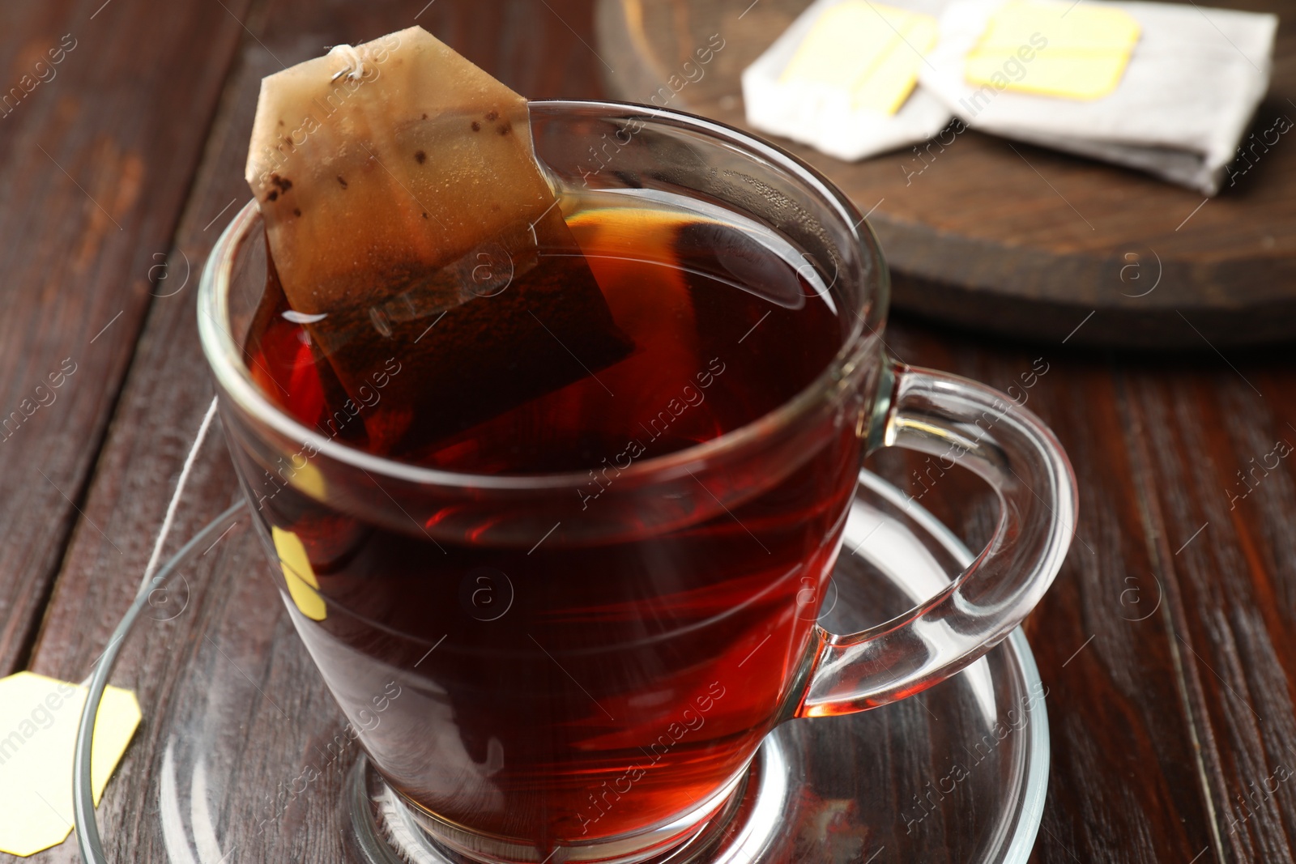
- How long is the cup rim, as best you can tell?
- 7.5 cm
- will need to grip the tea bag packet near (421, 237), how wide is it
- 3.4 cm
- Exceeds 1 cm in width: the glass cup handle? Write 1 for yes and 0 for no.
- 1
